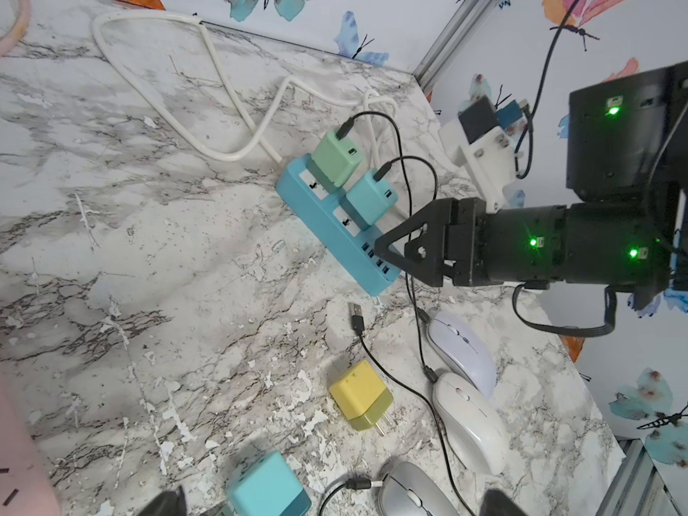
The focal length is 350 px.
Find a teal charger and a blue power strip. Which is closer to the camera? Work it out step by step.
Teal charger: at (267, 496), depth ≈ 23.4 cm
Blue power strip: at (319, 206), depth ≈ 36.0 cm
Depths: 23.4 < 36.0
Closer: teal charger
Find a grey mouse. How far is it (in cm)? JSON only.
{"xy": [420, 513], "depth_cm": 29.3}
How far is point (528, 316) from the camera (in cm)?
54.9
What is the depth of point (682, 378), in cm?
52.7
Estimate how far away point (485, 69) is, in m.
0.64
